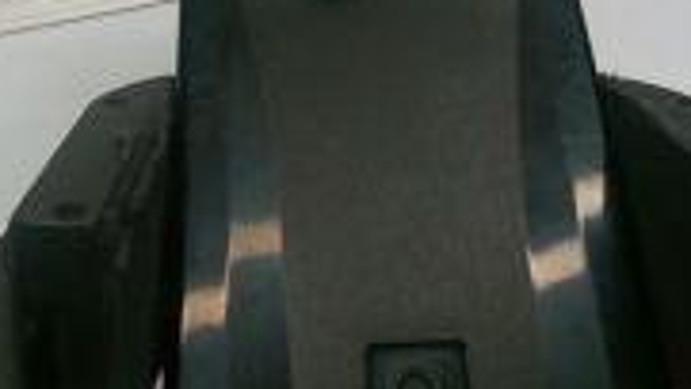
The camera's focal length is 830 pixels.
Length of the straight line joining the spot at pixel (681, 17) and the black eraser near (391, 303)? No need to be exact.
0.15 meters.
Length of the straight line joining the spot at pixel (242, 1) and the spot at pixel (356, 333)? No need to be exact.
0.04 meters.
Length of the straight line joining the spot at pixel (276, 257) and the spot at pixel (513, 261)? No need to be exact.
0.02 meters.
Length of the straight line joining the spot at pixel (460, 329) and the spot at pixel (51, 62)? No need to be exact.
0.12 meters.
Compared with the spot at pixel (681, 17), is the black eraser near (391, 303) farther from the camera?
No.
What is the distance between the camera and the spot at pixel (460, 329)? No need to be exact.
0.08 meters.
